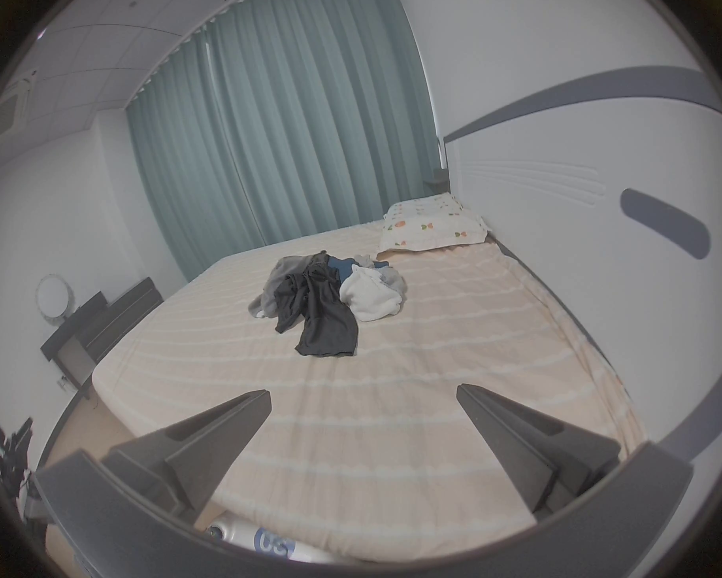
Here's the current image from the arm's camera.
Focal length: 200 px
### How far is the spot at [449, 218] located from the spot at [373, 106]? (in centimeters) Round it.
119

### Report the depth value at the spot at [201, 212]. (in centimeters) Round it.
178

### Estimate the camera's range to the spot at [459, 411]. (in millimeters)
258

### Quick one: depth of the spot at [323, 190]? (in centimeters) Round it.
156

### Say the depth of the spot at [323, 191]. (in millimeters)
1570

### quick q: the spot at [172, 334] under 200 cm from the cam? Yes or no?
yes

